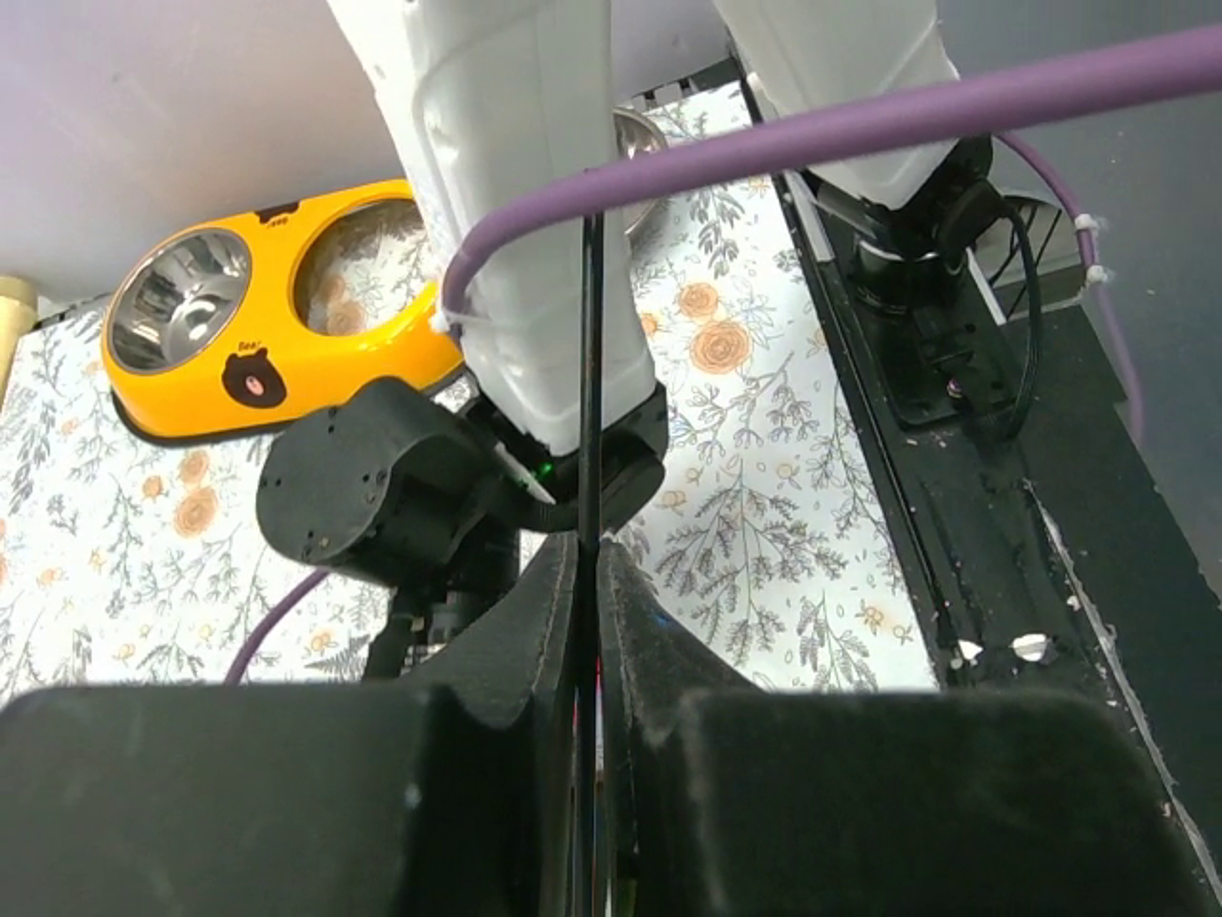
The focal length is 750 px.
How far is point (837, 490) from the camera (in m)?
0.426
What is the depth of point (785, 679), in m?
0.394
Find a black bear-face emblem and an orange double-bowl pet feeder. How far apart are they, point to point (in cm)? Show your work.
Black bear-face emblem: pixel (251, 379), depth ≈ 54.7 cm
Orange double-bowl pet feeder: pixel (287, 287), depth ≈ 56.3 cm
Gap across the image ≈ 7.4 cm
Depth gap = 56.3 - 54.7 = 1.6 cm
Distance = sqrt(gap across the image^2 + depth gap^2) = sqrt(7.4^2 + 1.6^2) = 7.6 cm
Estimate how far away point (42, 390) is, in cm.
67.3
